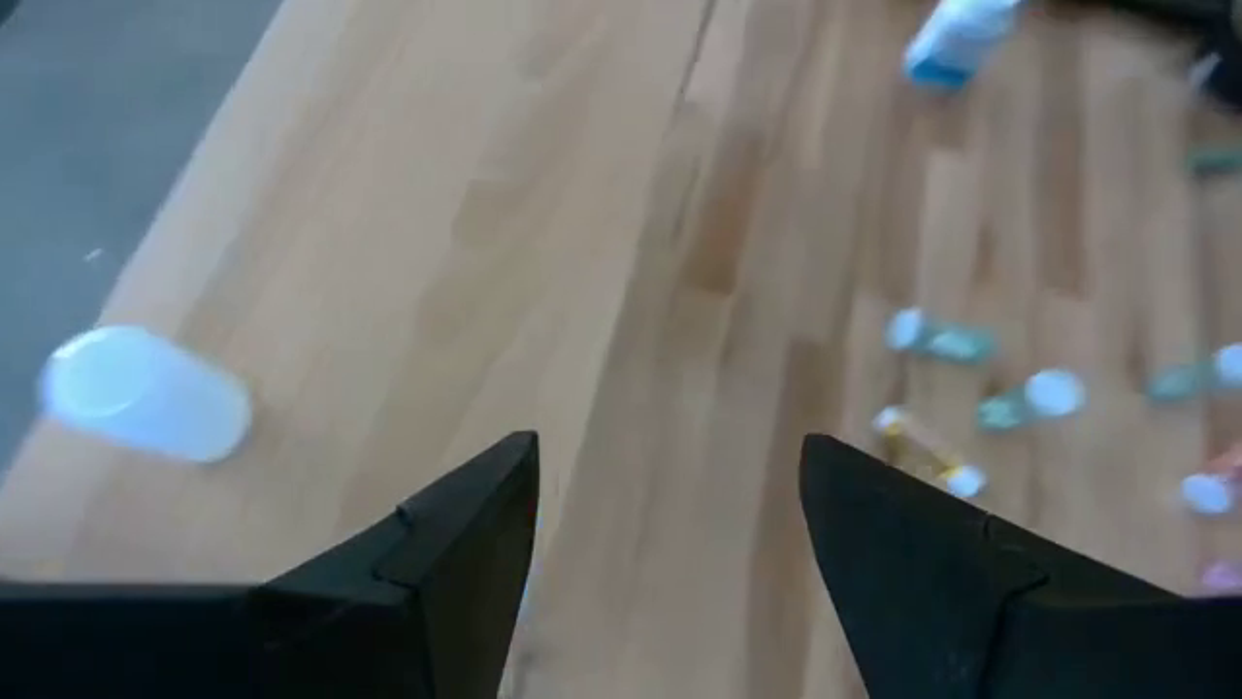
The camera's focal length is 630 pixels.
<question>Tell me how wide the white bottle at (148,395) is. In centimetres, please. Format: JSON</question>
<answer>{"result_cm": 3.5}</answer>
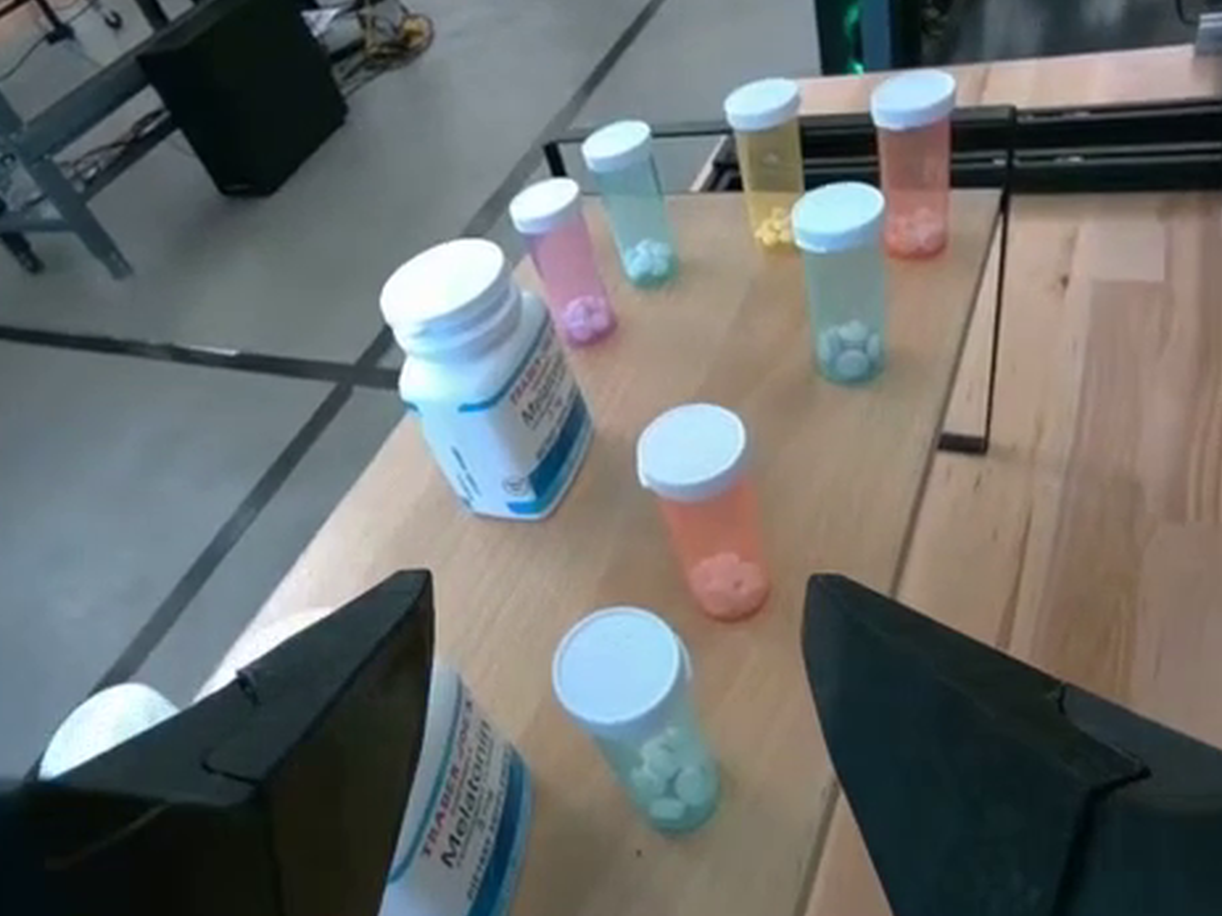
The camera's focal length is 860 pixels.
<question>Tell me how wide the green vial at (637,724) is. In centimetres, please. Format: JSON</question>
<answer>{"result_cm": 2.2}</answer>
